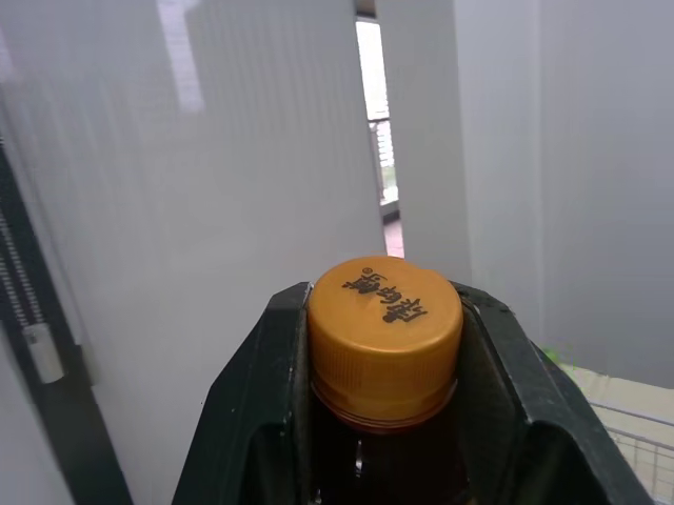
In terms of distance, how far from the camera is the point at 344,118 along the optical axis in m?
0.84

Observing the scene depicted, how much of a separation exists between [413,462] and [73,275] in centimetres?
58.3

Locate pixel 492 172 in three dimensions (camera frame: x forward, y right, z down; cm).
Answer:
(88.1, 32.8, -17.4)

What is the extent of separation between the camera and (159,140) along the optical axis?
0.60m

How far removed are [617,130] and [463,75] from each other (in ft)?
1.16

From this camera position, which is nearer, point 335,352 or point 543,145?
point 335,352

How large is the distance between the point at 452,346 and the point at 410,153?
0.89m

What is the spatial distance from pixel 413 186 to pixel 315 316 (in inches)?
35.09

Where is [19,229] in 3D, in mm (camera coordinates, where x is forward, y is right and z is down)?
(452, -354, -26)

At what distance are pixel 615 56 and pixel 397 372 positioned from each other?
3.258ft

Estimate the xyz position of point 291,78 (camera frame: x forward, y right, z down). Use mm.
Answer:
(748, -87, -318)

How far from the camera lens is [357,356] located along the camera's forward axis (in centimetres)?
7.0

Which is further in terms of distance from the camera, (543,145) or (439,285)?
(543,145)

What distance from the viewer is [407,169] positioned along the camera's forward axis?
0.94 meters

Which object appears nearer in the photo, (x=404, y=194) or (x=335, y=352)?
(x=335, y=352)

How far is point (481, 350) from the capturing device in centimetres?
7.0

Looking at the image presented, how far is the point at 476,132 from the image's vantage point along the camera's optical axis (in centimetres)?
81.6

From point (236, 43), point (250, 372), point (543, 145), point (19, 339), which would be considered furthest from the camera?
point (543, 145)

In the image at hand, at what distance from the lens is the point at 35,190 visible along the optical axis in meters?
0.48

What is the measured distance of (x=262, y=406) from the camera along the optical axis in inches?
2.39

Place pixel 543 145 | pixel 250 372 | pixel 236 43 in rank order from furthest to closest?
pixel 543 145, pixel 236 43, pixel 250 372

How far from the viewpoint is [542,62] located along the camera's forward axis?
2.854 ft

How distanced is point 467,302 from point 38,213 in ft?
1.86
